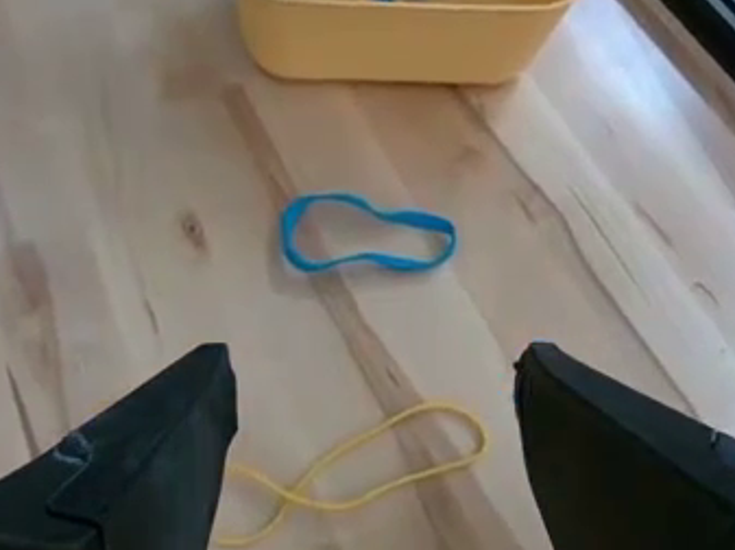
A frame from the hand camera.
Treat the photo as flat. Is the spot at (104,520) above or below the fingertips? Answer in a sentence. The spot at (104,520) appears below the fingertips in the photo.
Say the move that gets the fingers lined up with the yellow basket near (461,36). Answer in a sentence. It needs 4.8 cm right and 3.9 cm up.
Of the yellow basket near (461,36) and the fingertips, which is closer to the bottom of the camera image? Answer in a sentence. The fingertips are closer to the bottom edge than the yellow basket near (461,36).
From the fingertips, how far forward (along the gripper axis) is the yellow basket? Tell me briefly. 21.7 cm ahead.
